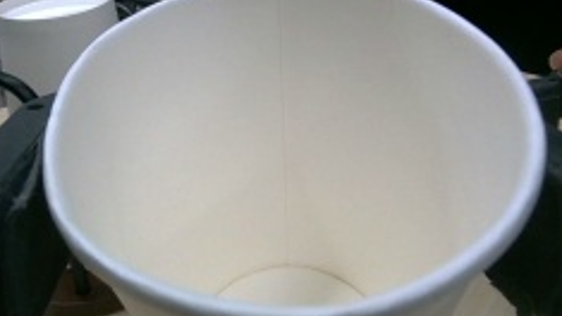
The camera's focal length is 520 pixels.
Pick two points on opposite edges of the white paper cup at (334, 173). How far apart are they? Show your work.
Real size ~ 6.0 cm
Endpoints: (46, 173), (541, 173)
Size in the image = 541 - 46 = 495 px
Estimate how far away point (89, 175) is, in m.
0.08
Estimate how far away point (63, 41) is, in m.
0.22
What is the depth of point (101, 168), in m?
0.09
